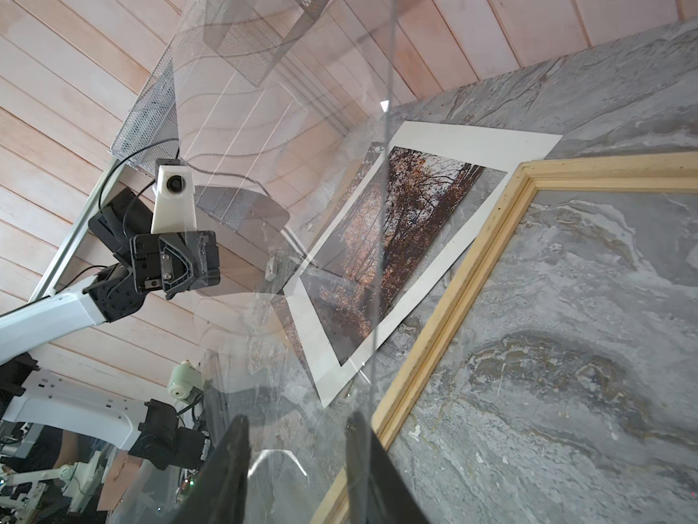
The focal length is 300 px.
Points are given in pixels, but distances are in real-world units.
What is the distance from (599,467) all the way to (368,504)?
0.757 ft

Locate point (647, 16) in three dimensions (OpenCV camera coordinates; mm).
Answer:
(282, -223, 346)

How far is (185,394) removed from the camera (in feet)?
2.184

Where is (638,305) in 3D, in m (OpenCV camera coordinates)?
(0.200, 0.028, 0.253)

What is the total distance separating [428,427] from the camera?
12.09 inches

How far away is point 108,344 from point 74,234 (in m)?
0.290

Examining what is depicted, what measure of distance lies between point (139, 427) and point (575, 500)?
576 millimetres

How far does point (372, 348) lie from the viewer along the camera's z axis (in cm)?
39.3

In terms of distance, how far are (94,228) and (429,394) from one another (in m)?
0.446

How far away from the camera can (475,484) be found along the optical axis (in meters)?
0.262

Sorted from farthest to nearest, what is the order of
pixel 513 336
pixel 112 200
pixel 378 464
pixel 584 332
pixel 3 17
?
pixel 3 17 > pixel 112 200 > pixel 513 336 > pixel 584 332 > pixel 378 464

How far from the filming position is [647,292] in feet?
0.832

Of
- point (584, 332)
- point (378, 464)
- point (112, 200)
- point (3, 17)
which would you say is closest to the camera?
point (378, 464)

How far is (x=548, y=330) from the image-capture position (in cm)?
28.1

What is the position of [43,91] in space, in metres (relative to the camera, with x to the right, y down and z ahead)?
(-0.651, -0.343, 0.533)

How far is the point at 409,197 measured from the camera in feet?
1.608

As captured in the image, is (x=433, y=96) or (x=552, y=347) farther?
(x=433, y=96)

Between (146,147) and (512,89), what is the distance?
2.171 feet

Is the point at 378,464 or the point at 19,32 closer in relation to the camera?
the point at 378,464

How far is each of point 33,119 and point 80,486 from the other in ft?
4.262

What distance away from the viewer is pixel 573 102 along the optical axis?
1.221ft

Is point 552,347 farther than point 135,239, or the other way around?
point 135,239

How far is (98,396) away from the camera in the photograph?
1.472ft
